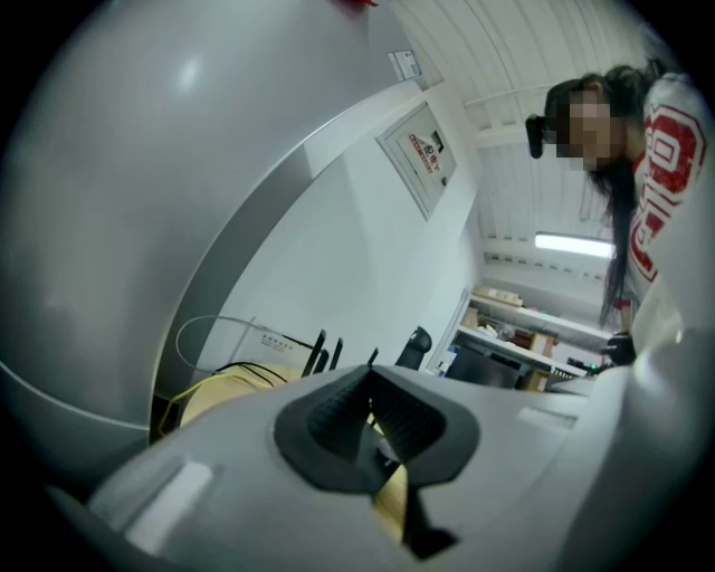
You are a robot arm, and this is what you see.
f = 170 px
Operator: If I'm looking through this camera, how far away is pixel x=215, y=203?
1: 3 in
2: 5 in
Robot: 2
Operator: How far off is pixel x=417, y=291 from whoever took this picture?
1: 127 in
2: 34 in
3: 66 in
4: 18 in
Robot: 2
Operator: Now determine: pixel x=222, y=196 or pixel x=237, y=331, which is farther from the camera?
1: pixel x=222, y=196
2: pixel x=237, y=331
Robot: 2
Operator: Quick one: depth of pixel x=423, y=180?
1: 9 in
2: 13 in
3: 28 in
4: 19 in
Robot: 3
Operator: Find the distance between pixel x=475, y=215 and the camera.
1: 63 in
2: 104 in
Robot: 1
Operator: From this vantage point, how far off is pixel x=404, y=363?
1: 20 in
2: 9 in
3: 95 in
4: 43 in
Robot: 4
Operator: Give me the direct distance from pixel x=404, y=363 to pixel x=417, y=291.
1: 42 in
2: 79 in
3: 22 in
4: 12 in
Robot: 3
